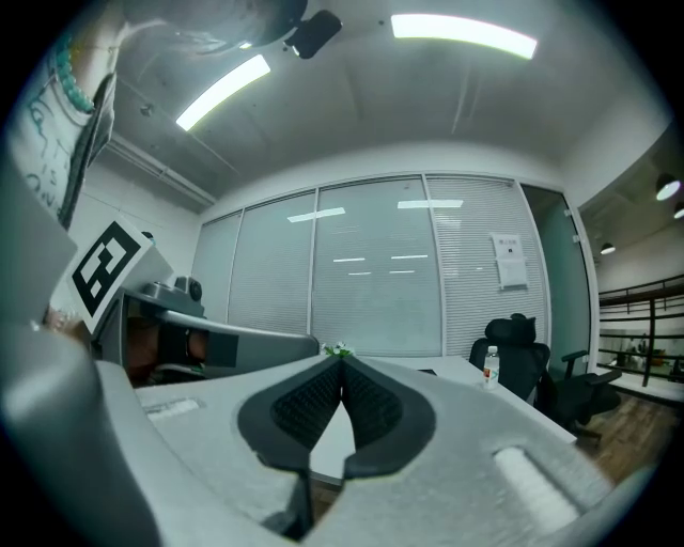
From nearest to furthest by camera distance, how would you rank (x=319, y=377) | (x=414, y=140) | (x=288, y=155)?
1. (x=319, y=377)
2. (x=414, y=140)
3. (x=288, y=155)

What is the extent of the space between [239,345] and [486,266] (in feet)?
5.46

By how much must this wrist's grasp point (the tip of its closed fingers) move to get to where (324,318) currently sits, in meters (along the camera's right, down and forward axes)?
(-0.164, 0.336, 1.291)

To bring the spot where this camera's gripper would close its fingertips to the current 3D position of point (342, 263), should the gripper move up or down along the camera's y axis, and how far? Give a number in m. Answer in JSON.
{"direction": "up", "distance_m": 0.160}

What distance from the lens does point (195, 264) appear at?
2.11 meters

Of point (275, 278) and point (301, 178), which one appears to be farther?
point (301, 178)

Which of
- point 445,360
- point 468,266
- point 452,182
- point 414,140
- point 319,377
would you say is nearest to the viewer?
point 319,377

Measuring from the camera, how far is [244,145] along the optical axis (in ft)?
6.51

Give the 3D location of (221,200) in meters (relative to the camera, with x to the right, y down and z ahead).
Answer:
(-2.123, -1.307, 2.269)

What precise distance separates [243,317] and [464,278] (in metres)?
2.24

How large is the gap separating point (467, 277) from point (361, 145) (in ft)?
6.29

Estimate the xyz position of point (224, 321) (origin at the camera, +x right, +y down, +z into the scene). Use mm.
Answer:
(-1469, 569, 1696)

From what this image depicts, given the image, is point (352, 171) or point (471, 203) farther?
point (352, 171)

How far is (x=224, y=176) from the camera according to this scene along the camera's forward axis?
7.969ft

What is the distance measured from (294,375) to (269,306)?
1.68 meters

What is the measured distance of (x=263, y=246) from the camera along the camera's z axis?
175.1 cm

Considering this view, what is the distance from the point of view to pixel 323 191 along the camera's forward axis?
5.557 feet

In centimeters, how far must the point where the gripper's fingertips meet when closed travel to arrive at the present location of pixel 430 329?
132.0

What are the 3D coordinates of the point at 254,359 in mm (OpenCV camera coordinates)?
(-53, 51, 83)

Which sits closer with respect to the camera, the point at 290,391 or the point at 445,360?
the point at 290,391

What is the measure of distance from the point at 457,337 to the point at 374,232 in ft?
3.76

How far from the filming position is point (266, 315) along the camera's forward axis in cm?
155.1

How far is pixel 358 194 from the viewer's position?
5.149 ft

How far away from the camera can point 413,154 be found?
1505 millimetres

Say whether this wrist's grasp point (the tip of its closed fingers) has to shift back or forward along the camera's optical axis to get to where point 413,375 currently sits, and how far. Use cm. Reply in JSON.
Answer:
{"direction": "back", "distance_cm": 3.2}

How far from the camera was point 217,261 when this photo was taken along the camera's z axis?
1944 mm

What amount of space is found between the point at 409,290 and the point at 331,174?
5.047 ft
